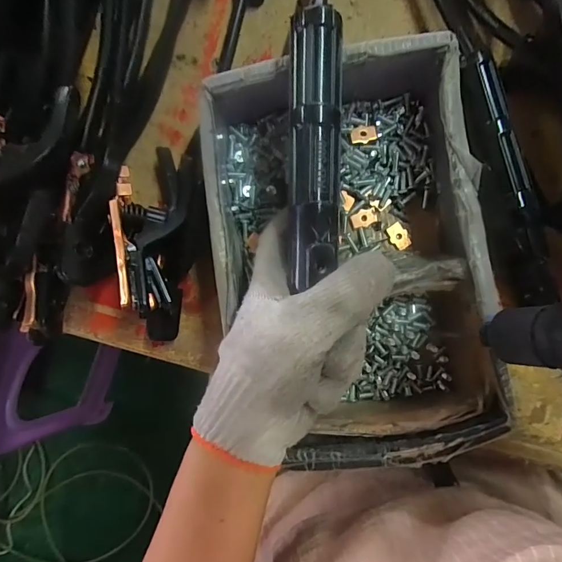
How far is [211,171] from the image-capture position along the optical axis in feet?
0.800

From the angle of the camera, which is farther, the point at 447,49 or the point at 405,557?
the point at 447,49

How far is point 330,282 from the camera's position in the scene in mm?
204

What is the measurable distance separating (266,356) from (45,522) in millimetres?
1271

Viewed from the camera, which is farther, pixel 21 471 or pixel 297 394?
pixel 21 471

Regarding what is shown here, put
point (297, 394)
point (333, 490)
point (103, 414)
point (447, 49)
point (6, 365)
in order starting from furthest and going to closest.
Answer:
point (103, 414) > point (6, 365) > point (333, 490) > point (447, 49) > point (297, 394)

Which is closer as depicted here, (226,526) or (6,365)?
(226,526)

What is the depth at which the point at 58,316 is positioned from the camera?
0.841 feet

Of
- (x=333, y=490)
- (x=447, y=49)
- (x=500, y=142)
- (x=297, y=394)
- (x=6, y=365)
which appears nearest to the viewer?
(x=297, y=394)

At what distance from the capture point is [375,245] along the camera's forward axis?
0.299 metres

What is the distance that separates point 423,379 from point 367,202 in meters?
0.140

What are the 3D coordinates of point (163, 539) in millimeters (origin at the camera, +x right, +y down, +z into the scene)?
(-68, 151, 224)

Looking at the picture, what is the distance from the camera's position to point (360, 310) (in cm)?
20.5

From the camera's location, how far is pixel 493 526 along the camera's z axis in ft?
0.650

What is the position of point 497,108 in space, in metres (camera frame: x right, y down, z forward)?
(0.152, -0.121, 0.280)

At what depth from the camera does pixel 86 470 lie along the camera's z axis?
1.106 metres

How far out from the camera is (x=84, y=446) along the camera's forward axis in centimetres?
107.4

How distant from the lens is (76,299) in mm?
309

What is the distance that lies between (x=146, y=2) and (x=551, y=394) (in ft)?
1.394

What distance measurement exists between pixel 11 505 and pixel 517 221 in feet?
4.535

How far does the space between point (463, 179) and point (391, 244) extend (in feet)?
0.222

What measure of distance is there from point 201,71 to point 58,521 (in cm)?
129.7

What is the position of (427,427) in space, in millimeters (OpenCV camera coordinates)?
(94, 95, 250)
